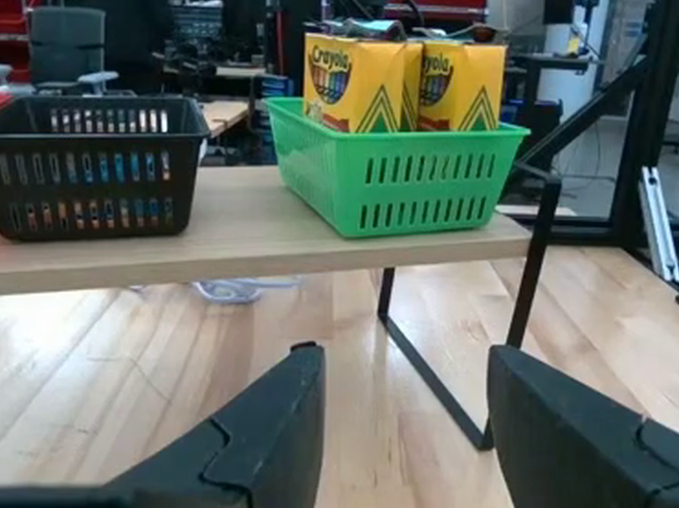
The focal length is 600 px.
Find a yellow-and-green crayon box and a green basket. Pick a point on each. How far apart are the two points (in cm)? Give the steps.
Yellow-and-green crayon box: pixel (463, 74), depth ≈ 30.6 cm
Green basket: pixel (393, 184), depth ≈ 30.2 cm
Offset in the image plane ≈ 6.8 cm
Depth offset = 30.6 - 30.2 = 0.4 cm
Straight-line distance = sqrt(offset in the image plane^2 + depth offset^2) = sqrt(6.8^2 + 0.4^2) = 6.8 cm
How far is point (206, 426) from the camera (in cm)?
7.4
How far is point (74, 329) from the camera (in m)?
0.52
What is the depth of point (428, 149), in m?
0.30
